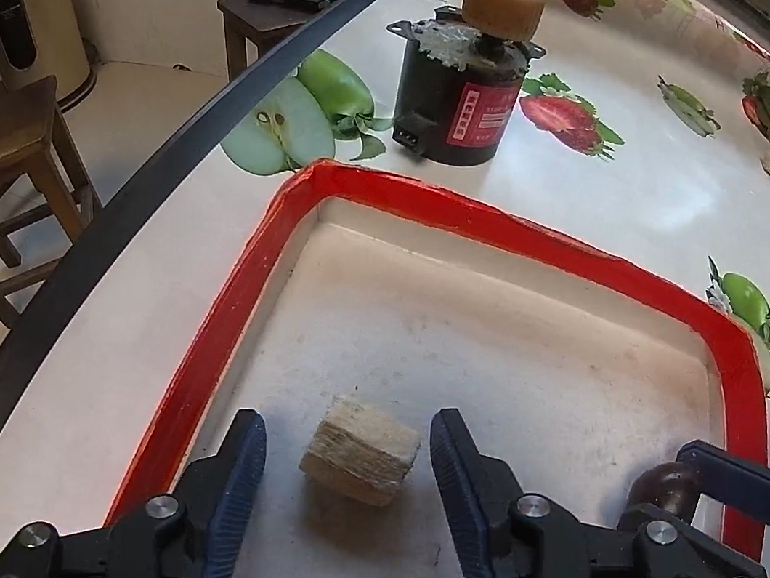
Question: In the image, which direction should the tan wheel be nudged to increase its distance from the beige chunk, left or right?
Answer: Right

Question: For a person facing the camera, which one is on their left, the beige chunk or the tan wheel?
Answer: The tan wheel

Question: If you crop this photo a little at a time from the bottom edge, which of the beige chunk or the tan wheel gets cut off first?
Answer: The beige chunk

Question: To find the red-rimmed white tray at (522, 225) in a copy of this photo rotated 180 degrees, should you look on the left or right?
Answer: Left

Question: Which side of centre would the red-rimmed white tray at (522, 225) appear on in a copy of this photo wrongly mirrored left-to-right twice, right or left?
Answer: Right

